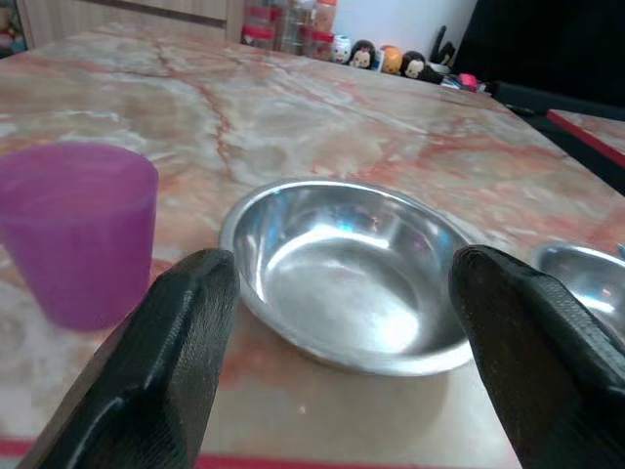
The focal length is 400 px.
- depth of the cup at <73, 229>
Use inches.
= 6.6
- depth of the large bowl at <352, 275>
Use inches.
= 11.2
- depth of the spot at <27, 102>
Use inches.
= 17.1
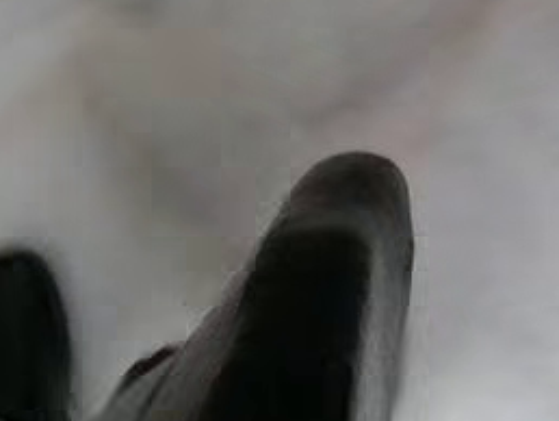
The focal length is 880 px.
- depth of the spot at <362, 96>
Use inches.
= 25.1
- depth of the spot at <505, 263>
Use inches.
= 24.0
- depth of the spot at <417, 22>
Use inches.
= 24.8
